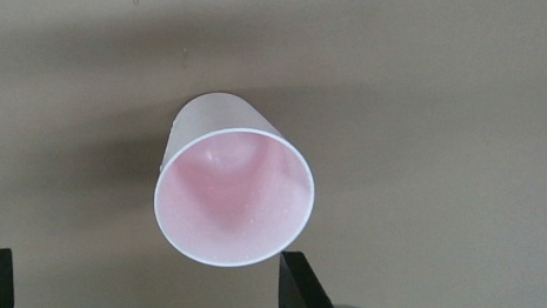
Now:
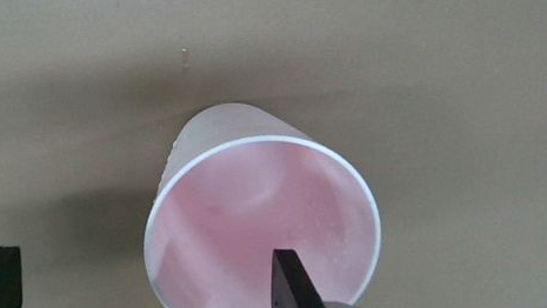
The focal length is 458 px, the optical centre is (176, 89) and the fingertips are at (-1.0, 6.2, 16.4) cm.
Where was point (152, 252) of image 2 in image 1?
[159, 203]
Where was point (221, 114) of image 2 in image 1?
[214, 104]
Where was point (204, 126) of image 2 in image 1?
[200, 113]
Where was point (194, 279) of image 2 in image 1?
[186, 220]
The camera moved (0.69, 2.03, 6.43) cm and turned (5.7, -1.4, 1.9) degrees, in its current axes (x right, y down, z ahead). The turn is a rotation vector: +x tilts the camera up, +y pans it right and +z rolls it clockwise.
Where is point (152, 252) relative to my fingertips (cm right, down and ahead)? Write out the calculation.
In image 1: (159, 203)
Lens distortion: small
Corrected for the turn = (159, 203) rotated by (-5.7, 1.4, -1.9) degrees = (175, 253)
Disparity in x = 175 - 152 = 23 px
Pixels from centre = 175 - 176 = -1 px
Depth = (focal length * move right - pixels from centre * move ahead) / disparity = (458 * 0.69 - (-1) * 6.43) / 23 = (316.02 - (-6.43)) / 23 = 322.45 / 23 = 14.0 cm
Right of the camera = (x - centre x) * depth / focal length = (152 - 176) * 14.0 / 458 = -0.7 cm
Down from the camera = (y - centre y) * depth / focal length = (252 - 89) * 14.0 / 458 = 5.0 cm
Offset = (right, down, depth) - fingertips = (-0.7, 5.0, 14.0) - (-1.0, 6.2, 16.4) = (0.3, -1.2, -2.4) cm
Between the fingers? maybe
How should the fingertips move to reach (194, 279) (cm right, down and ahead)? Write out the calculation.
In image 1: (186, 220)
Lens distortion: small
Corrected for the turn = (186, 220) rotated by (-5.7, 1.4, -1.9) degrees = (203, 270)
Disparity in x = 203 - 194 = 9 px, too small to triangulate
Depth ≈ 16.7 cm
Right of the camera = (x - centre x) * depth / focal length = (194 - 176) * 16.7 / 458 = 0.7 cm
Down from the camera = (y - centre y) * depth / focal length = (279 - 89) * 16.7 / 458 = 6.9 cm
Offset = (right, down, depth) - fingertips = (0.7, 6.9, 16.7) - (-1.0, 6.2, 16.4) = (1.7, 0.7, 0.3) cm
Between the fingers? yes
